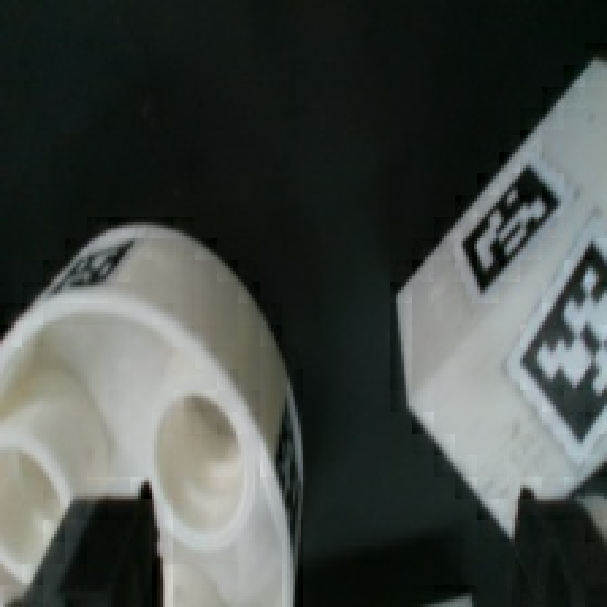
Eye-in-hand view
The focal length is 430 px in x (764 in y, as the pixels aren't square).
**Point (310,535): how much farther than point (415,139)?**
About 3.6 centimeters.

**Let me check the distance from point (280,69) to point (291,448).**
My estimate is 6.4 centimeters.

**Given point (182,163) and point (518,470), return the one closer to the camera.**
Point (518,470), I think.

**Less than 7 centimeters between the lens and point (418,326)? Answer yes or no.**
no

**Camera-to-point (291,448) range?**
Point (291,448) sits about 13.3 centimeters away.

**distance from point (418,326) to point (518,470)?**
It comes to 3.1 centimeters.

